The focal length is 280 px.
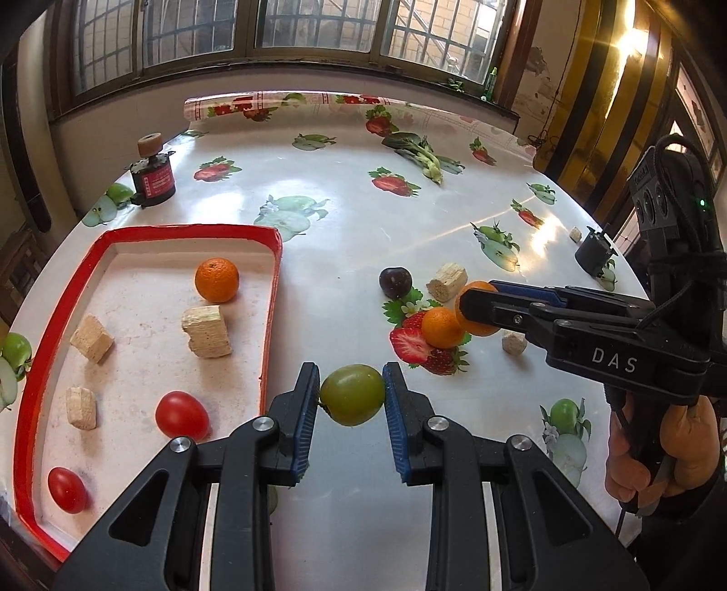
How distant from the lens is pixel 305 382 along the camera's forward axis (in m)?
0.103

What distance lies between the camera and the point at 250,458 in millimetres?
63

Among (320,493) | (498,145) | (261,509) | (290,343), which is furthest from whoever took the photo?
(498,145)

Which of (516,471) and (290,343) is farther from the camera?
(290,343)

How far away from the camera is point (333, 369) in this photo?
0.195 metres

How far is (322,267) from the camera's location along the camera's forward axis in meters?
0.257

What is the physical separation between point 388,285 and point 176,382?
0.183 metres

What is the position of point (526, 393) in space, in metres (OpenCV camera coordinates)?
(0.155, 0.083, 0.199)

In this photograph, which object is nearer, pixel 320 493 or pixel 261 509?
pixel 261 509

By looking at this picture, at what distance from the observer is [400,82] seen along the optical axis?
3.238 feet

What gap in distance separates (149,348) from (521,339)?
12.02 inches

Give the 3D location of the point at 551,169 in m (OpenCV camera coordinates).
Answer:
(1.112, -0.705, 1.118)

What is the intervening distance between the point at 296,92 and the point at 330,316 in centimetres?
45.9

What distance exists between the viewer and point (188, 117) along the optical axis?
1.279ft

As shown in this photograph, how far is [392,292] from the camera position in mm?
234

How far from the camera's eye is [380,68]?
3.201 feet

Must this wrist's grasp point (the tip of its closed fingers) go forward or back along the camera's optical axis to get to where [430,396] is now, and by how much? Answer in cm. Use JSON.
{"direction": "forward", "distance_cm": 5.9}

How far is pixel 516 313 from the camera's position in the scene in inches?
4.84

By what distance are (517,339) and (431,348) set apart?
0.081 meters

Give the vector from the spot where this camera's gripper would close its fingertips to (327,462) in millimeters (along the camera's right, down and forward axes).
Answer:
(-13, 67, 21)

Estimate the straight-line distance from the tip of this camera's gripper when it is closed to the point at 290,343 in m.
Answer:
0.083

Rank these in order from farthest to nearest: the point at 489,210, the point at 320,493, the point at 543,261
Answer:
the point at 489,210 → the point at 543,261 → the point at 320,493

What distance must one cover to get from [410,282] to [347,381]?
5.83 inches

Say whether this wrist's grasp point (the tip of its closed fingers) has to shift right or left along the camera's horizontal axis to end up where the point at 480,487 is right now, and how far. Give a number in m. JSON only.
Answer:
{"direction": "right", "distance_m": 0.032}

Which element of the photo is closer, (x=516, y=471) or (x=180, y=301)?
(x=516, y=471)

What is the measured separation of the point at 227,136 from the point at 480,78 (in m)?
1.385

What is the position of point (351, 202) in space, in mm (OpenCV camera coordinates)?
(3, -119, 335)
